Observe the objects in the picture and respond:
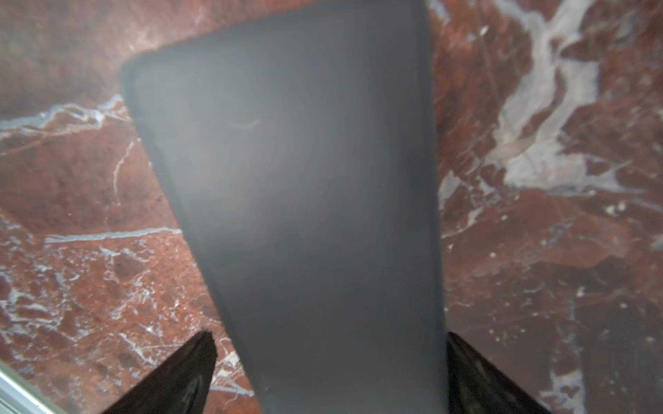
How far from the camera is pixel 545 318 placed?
0.333 feet

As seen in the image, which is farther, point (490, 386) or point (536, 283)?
point (536, 283)

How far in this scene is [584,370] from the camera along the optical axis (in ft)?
0.363

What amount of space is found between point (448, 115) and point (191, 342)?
11.6 centimetres

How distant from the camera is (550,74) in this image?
0.234 ft

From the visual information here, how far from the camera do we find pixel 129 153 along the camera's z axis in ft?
0.267

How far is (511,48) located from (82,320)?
19.5 cm

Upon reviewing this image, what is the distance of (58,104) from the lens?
0.251 ft

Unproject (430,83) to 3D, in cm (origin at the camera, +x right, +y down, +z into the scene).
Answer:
(3.3, -3.6, 7.3)

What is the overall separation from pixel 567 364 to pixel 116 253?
207 millimetres

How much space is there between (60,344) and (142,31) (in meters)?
0.139

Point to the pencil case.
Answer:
(305,179)

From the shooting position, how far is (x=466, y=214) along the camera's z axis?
0.284 ft

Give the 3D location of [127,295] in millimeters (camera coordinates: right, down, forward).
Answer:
(-86, 36, 101)

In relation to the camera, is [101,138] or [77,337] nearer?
[101,138]

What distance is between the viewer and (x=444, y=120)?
7.6 centimetres

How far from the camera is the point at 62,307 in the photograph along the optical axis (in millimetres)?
104
